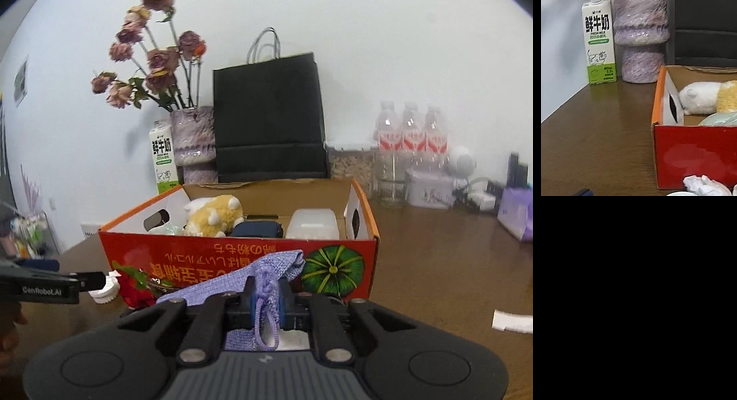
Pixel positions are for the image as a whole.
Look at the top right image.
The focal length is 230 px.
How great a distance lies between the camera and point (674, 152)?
0.20 meters

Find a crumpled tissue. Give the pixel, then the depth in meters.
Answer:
[708,190], 0.179 meters

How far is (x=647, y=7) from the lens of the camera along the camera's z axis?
1.630ft

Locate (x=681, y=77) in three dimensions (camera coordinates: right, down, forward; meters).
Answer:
(0.073, -0.036, 0.402)

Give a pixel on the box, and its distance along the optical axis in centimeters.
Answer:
(720, 154), 18.9 centimeters

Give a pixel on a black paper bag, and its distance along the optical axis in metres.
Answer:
(729, 7), 0.469 metres

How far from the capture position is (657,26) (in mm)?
520

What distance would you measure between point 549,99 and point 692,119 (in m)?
0.58

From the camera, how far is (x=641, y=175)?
0.803 ft

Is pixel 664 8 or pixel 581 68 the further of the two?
pixel 581 68

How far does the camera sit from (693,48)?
0.51 m

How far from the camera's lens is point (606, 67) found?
59.3cm

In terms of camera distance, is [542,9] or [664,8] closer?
[664,8]

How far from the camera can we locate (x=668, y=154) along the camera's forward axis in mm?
197

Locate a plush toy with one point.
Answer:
(720, 100)

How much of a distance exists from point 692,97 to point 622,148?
0.435 ft

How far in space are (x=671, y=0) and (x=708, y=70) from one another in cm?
27.5

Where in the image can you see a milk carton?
(599,39)

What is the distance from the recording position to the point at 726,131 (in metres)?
0.18

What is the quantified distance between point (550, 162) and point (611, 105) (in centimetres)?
19.4

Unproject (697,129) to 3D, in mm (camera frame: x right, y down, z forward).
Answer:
(47, 25, 183)

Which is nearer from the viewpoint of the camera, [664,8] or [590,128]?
[590,128]
